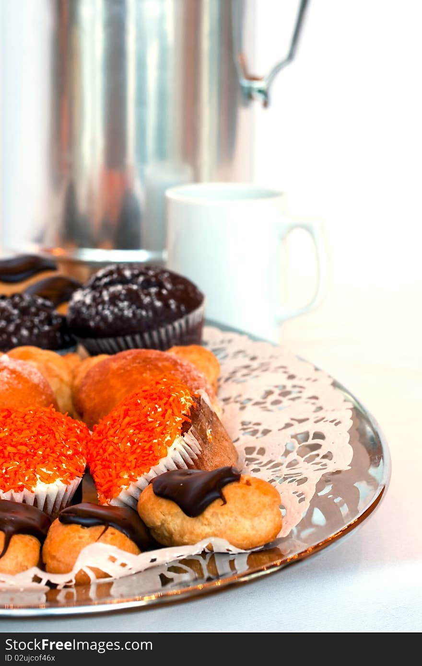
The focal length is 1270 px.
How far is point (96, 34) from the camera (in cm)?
80.9
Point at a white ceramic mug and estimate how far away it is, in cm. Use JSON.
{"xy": [238, 252], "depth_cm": 76.7}
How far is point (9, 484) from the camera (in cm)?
53.3
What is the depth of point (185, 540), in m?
0.508
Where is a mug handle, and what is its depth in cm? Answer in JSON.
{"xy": [321, 268], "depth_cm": 78.4}
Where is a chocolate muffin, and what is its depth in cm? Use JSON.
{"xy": [135, 310], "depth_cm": 70.1}
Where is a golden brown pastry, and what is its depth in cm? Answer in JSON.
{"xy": [211, 507], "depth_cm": 51.0}
